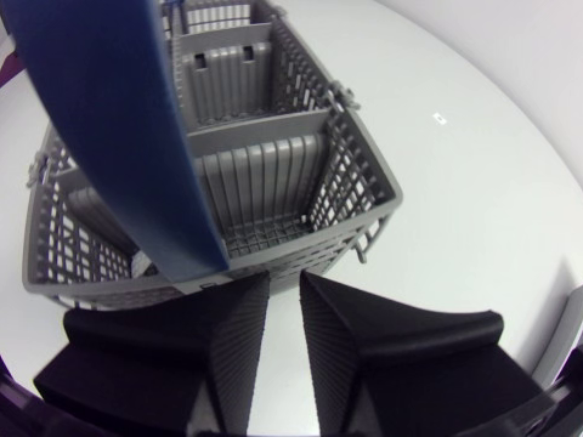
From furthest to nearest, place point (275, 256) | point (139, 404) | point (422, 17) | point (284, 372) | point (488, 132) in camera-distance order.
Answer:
point (422, 17) > point (488, 132) > point (284, 372) > point (275, 256) > point (139, 404)

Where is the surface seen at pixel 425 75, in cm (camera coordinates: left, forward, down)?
(-20.6, 34.4, -21.4)

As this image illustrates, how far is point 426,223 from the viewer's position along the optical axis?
0.753 feet

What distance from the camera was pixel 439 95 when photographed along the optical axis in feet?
1.066

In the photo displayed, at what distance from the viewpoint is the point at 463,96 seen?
0.337 meters

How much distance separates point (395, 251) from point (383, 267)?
0.019 m

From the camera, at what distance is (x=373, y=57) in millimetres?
345

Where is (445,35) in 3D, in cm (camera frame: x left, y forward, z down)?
(-33.2, 42.5, -38.4)

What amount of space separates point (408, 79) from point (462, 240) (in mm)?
241

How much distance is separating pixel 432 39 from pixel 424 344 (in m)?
0.605

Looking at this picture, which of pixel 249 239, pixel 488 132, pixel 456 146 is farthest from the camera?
pixel 488 132

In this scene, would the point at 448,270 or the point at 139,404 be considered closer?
the point at 139,404

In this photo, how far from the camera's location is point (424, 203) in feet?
0.785

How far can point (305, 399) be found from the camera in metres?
0.160

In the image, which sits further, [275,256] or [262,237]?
[262,237]

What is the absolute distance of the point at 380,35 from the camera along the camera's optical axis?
38.7 cm

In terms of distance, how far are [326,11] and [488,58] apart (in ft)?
1.121

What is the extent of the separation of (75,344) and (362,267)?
19.4 centimetres

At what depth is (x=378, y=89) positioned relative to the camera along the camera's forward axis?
308 mm

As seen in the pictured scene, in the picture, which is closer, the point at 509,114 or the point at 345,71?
the point at 345,71

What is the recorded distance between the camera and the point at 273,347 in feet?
0.574

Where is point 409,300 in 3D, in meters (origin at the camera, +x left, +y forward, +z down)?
(-0.093, 0.198, 0.066)

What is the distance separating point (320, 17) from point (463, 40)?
0.306 metres
